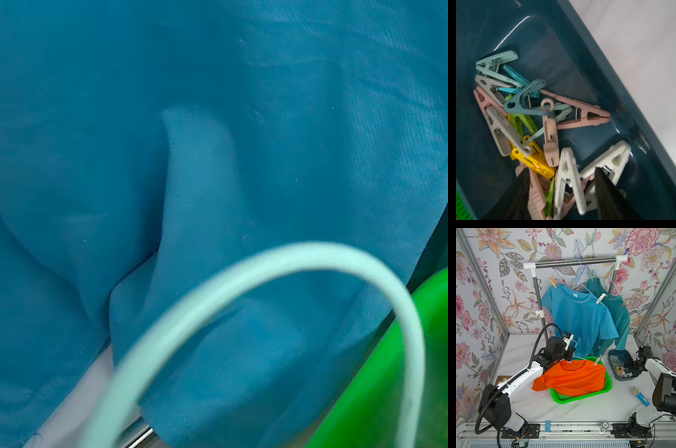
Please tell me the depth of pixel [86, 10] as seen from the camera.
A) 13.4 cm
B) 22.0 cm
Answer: B
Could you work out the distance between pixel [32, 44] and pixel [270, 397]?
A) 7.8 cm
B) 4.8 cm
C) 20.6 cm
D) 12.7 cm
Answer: C
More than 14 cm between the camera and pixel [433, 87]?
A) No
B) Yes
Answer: B
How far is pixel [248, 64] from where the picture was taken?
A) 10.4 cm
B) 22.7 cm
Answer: B
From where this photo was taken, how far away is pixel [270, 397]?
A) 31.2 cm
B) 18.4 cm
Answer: A
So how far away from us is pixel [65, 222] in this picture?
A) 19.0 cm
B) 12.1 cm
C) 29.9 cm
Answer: C
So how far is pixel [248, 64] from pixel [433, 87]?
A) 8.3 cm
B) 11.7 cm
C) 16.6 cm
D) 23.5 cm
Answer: A
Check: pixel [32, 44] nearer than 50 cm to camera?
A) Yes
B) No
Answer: A
